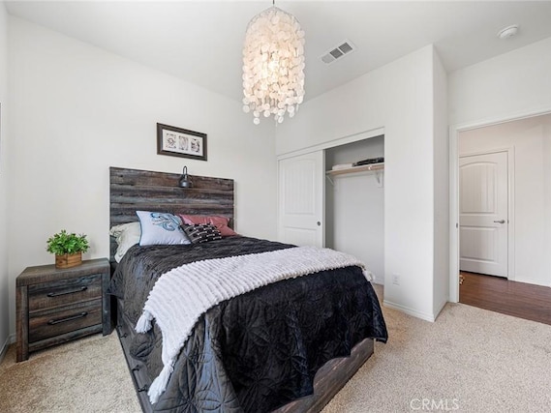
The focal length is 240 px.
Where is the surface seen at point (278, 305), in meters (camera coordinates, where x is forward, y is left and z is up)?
(1.15, -0.01, -0.47)

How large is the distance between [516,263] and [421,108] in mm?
3095

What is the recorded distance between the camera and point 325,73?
9.80 ft

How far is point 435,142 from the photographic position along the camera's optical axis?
2.46 meters

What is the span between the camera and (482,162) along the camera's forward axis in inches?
160

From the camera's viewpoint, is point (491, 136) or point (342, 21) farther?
point (491, 136)

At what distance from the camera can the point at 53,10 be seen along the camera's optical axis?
6.44 ft

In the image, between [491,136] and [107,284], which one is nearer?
[107,284]

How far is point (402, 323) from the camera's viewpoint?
2.34m

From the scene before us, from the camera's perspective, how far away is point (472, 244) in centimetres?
418

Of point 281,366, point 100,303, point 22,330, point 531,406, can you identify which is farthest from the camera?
point 100,303

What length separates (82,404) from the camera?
4.31 ft

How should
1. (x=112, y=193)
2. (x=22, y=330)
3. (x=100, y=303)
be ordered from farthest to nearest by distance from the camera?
1. (x=112, y=193)
2. (x=100, y=303)
3. (x=22, y=330)

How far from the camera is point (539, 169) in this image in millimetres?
3560

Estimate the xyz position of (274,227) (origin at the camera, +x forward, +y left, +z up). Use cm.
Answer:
(407, 3, -36)

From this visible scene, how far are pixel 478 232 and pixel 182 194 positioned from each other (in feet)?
15.4

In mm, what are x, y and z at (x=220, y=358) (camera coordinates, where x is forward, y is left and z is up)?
(887, 205, -560)

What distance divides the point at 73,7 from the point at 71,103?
78 centimetres

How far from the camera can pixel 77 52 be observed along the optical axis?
230cm

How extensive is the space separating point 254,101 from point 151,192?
1.62 meters

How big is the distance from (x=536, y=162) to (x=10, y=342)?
6356 mm

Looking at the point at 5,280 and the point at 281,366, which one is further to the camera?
the point at 5,280

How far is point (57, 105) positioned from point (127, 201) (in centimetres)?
104
